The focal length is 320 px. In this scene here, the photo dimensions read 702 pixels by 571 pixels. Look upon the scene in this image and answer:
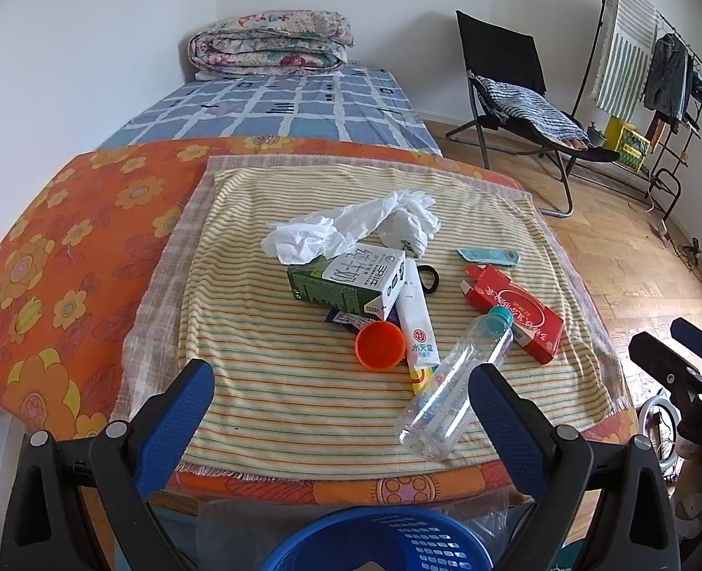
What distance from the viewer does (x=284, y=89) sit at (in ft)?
3.23

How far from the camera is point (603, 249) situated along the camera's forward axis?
3.571 feet

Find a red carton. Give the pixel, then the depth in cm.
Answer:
(521,316), 33.4 cm

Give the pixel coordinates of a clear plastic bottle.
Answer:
(454,388)

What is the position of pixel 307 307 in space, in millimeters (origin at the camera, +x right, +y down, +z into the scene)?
(-46, 24, 331)

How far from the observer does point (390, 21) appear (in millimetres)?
1269

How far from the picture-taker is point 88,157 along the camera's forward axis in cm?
54.7

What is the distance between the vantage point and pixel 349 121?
78.5cm

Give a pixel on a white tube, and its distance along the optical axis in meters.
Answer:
(416,321), 0.316 meters

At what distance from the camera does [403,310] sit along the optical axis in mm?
320

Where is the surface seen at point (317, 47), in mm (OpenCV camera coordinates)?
(-134, -1010, 1057)

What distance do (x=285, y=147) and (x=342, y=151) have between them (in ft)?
0.38

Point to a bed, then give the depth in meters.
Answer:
(286, 106), 0.837 meters

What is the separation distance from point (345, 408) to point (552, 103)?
219.2cm

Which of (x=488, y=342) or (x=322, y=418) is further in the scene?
(x=488, y=342)

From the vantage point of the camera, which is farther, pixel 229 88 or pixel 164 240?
pixel 229 88

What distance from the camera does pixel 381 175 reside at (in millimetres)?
525

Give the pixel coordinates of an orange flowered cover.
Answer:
(55, 270)

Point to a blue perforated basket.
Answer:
(388, 562)

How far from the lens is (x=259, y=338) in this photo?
0.30 m

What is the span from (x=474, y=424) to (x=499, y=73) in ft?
5.37

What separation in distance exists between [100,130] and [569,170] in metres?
2.18

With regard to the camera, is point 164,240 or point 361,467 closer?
point 361,467
